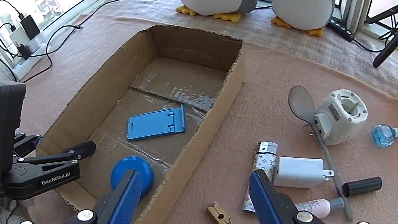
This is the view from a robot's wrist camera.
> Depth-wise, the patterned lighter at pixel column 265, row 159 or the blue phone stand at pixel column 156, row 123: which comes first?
patterned lighter
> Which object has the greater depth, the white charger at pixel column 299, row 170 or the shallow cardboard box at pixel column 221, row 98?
shallow cardboard box
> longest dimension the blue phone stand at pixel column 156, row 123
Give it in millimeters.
77
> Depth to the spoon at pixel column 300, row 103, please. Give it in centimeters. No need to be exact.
22
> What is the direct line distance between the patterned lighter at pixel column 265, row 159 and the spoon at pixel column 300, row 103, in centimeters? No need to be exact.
7
